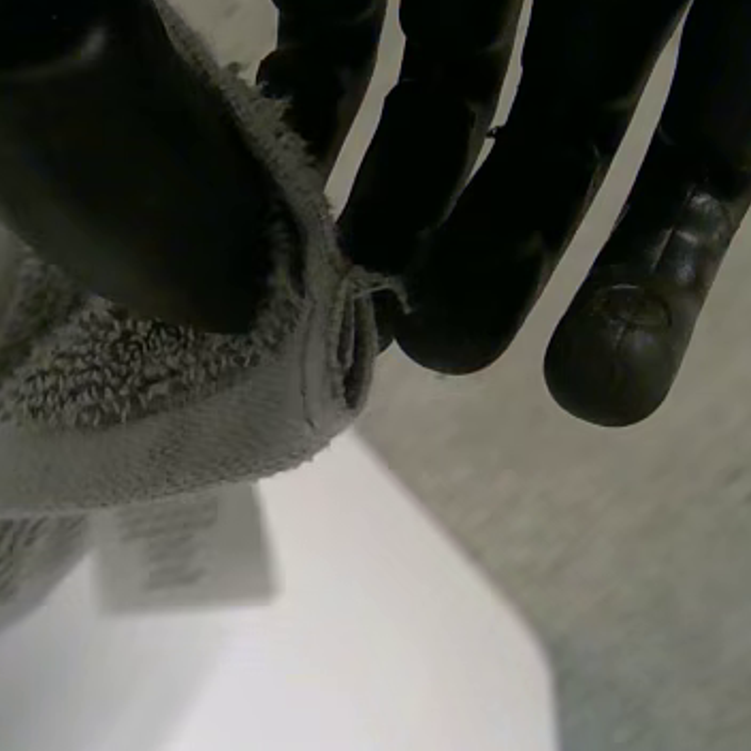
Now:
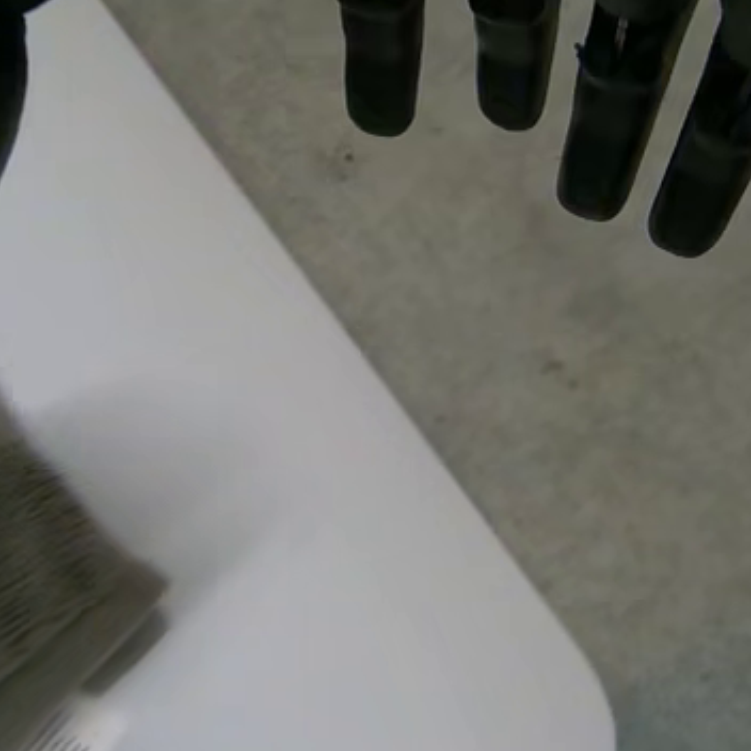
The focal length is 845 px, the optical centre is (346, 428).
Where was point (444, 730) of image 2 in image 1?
[403, 665]
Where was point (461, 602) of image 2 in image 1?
[405, 567]
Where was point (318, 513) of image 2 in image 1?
[275, 494]
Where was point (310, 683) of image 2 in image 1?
[288, 625]
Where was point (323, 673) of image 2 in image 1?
[297, 617]
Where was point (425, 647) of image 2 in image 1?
[379, 601]
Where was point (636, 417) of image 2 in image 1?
[538, 395]
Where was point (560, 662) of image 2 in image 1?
[496, 617]
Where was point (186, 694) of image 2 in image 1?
[192, 629]
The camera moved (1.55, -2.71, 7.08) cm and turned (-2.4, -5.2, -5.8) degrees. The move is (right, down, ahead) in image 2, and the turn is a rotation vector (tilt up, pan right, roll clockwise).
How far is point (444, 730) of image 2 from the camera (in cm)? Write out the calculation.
In image 1: (403, 665)
Lens distortion: small
With the camera's turn undone = (403, 665) rotated by (2.4, 5.2, 5.8) degrees = (457, 638)
Disparity in y = 638 - 730 = -92 px
Pixels from centre = 638 - 428 = 210 px
Depth = (focal length * move down - pixels from centre * move ahead) / disparity = (845 * (-2.71) - 210 * 7.08) / (-92) = (-2289.95 - 1486.8) / (-92) = -3776.75 / (-92) = 41.1 cm
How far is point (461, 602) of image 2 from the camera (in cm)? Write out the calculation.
In image 1: (405, 567)
Lens distortion: small
With the camera's turn undone = (405, 567) rotated by (2.4, 5.2, 5.8) degrees = (469, 541)
Disparity in y = 541 - 602 = -61 px
Pixels from centre = 541 - 428 = 113 px
Depth = (focal length * move down - pixels from centre * move ahead) / disparity = (845 * (-2.71) - 113 * 7.08) / (-61) = (-2289.95 - 800.04) / (-61) = -3089.99 / (-61) = 50.7 cm
